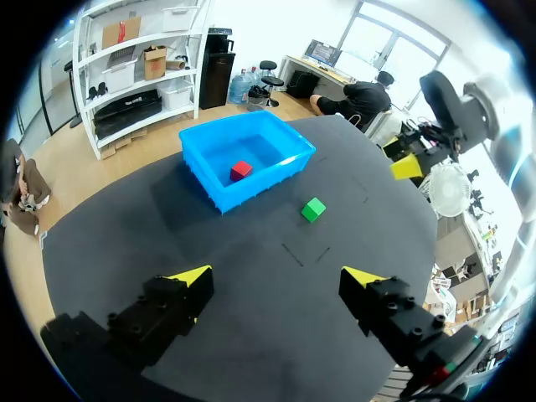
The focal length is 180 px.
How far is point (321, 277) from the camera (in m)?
0.27
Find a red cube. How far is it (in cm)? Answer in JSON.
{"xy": [240, 169], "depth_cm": 31.0}
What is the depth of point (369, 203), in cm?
42.1
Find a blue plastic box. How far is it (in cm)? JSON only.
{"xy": [257, 138], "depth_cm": 42.4}
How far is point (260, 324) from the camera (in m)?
0.20
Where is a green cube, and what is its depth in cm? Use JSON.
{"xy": [313, 208], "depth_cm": 31.3}
